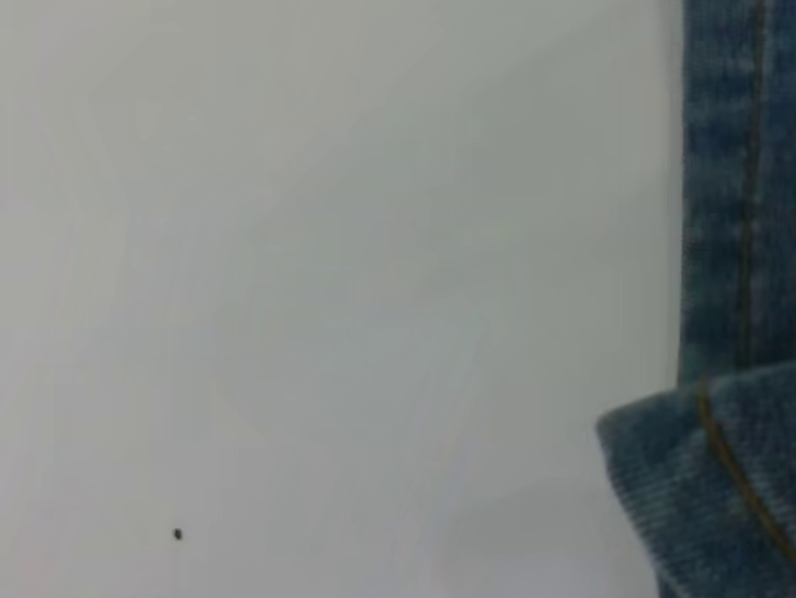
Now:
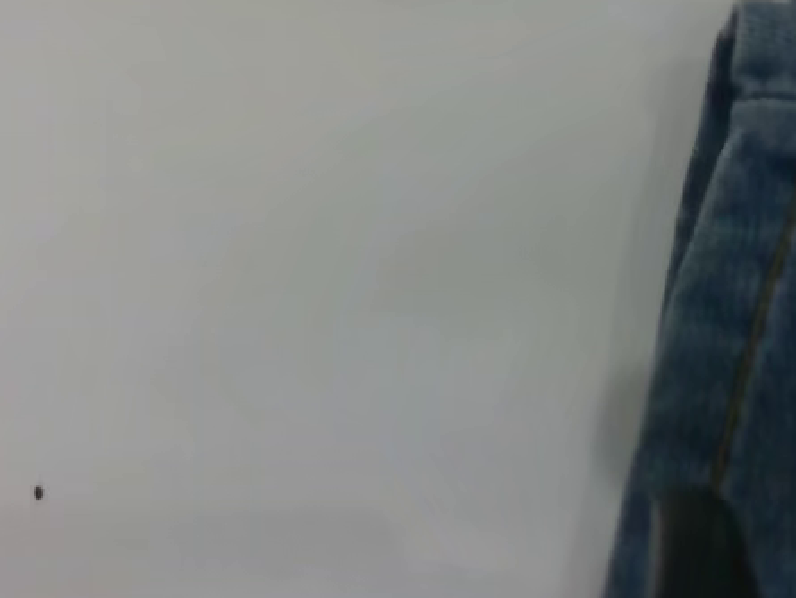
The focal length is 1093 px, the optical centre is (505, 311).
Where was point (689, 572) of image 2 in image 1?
on the gripper
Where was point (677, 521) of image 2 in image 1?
on the gripper
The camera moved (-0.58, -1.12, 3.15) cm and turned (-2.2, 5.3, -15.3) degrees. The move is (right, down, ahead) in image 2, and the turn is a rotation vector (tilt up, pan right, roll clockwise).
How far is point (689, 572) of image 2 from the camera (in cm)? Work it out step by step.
Match in image 1: it moves with the camera, so can't triangulate
Depth: about 10.3 cm
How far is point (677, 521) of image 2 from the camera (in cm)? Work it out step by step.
Match in image 1: it moves with the camera, so can't triangulate
Depth: about 11.4 cm
